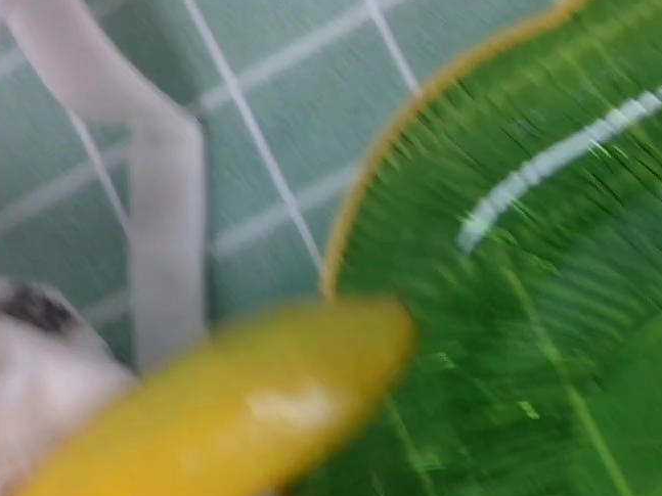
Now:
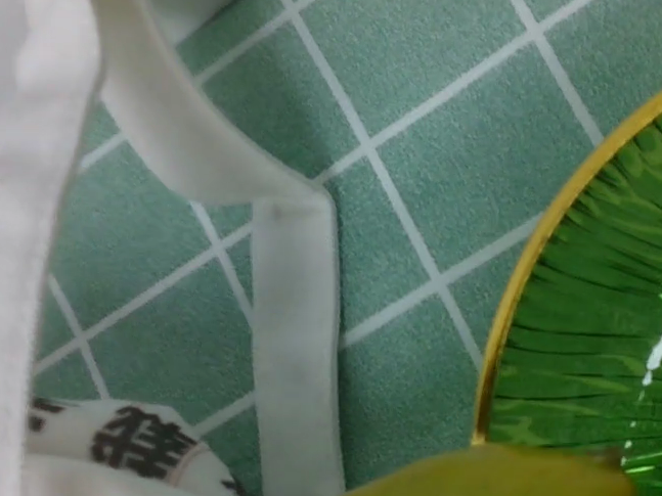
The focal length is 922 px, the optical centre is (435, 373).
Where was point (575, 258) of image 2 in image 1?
[398, 183]
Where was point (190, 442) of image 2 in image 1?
[75, 320]
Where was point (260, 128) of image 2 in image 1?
[140, 64]
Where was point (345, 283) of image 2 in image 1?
[209, 201]
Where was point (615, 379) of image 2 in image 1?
[427, 283]
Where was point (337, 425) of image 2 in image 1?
[198, 317]
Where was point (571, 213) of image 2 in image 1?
[396, 146]
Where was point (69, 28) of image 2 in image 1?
out of view
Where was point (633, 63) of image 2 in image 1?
[452, 42]
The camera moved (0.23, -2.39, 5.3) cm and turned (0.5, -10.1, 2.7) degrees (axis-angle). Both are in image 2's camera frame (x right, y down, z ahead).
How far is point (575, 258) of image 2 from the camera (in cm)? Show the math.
Same point in image 1: (398, 183)
Lens distortion: small
Without the rotation = (398, 183) rotated by (-0.5, 10.1, -2.7) degrees = (552, 188)
Disparity in y = 188 - 258 = -70 px
Pixels from centre = 188 - 373 = -185 px
Depth = (focal length × move down - pixels from centre × move ahead) / disparity = (922 × (-2.39) - (-185) × 5.3) / (-70) = (-2203.58 - (-980.5)) / (-70) = -1223.08 / (-70) = 17.5 cm
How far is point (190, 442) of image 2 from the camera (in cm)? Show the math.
Same point in image 1: (75, 320)
Lens distortion: small
Without the rotation = (75, 320) rotated by (-0.5, 10.1, -2.7) degrees = (250, 343)
Disparity in y = 343 - 442 = -99 px
Pixels from centre = 343 - 373 = -30 px
Depth = (focal length × move down - pixels from centre × move ahead) / disparity = (922 × (-2.39) - (-30) × 5.3) / (-99) = (-2203.58 - (-159)) / (-99) = -2044.58 / (-99) = 20.7 cm
